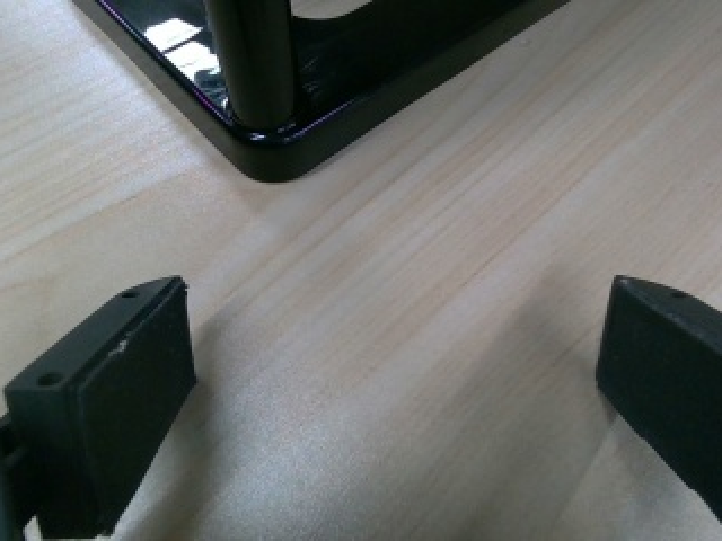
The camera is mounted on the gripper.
Measured from the camera, the surface at column 393, row 249 is 11.6 centimetres away.
Comparing how far the surface at column 362, row 427 and the surface at column 653, row 147 are from the camera, the nearer is the surface at column 362, row 427.
The depth at the surface at column 542, row 393 is 10.1 centimetres.
